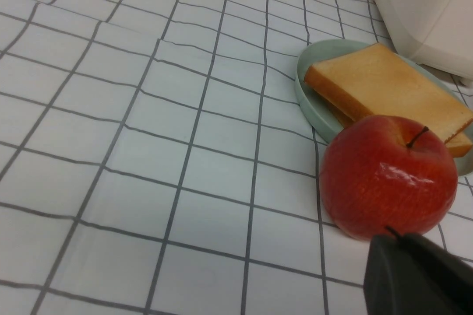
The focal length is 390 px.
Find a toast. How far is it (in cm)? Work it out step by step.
Pixel: (365, 80)
Opposite edges: (333, 58), (447, 142)
Apparent size = √((447 − 333)² + (142 − 58)²) = 142 px
Real size ≈ 11.5 cm
Distance = focal length × real size ÷ apparent size = 390 × 11.5 ÷ 142 = 31.6 cm
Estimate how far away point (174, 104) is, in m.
0.299
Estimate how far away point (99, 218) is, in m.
0.217
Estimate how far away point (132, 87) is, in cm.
29.7
